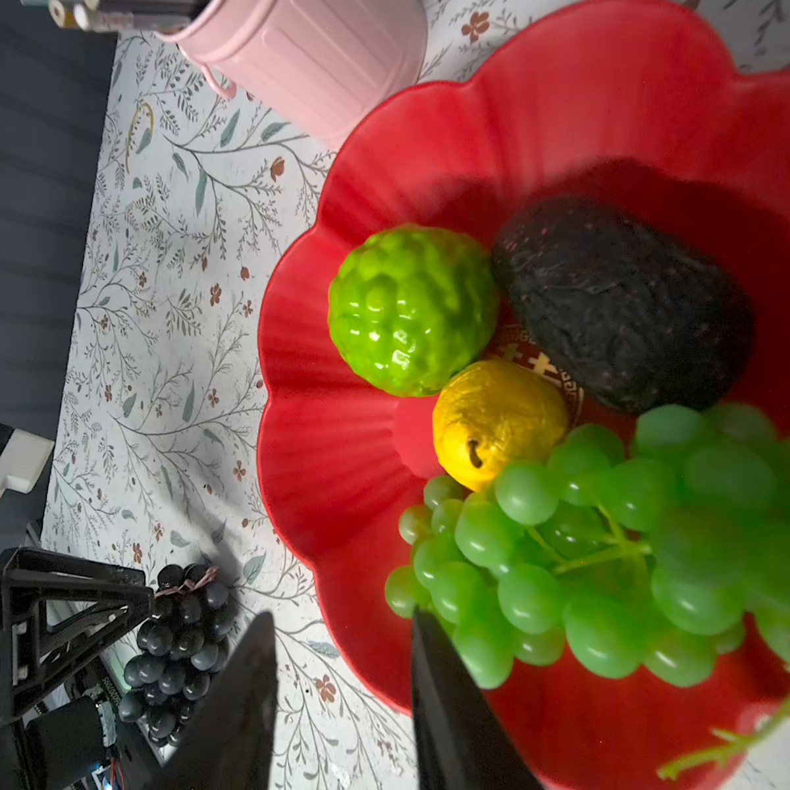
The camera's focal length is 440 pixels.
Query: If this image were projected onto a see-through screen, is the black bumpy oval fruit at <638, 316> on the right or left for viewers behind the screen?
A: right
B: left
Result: B
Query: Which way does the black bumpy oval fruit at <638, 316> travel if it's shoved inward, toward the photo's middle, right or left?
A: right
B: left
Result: B
